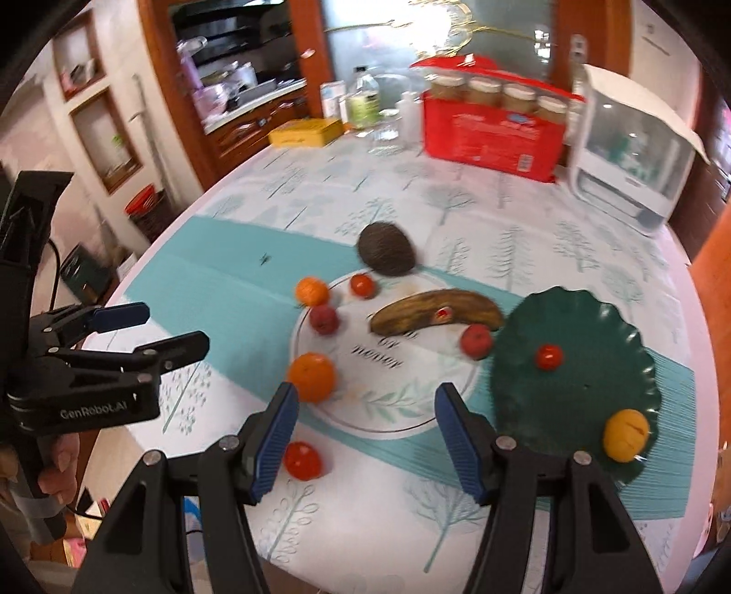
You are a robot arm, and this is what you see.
<question>What depth would a depth sensor at the camera report for pixel 386,114?</question>
<answer>0.559 metres.</answer>
<question>What depth would a depth sensor at the camera report for pixel 482,402?</question>
<answer>0.241 metres.</answer>
<question>What depth would a depth sensor at the camera report for pixel 486,366?</question>
<answer>0.261 metres.</answer>
<question>What depth would a depth sensor at the camera report for pixel 266,314?</question>
<answer>0.323 metres.</answer>
<question>What depth would a depth sensor at the camera report for pixel 393,130?</question>
<answer>0.519 metres.</answer>
<question>What depth would a depth sensor at the camera report for pixel 321,438?</question>
<answer>0.238 metres.</answer>
<question>distance camera pixel 287,261</question>
<answer>0.371 metres.</answer>
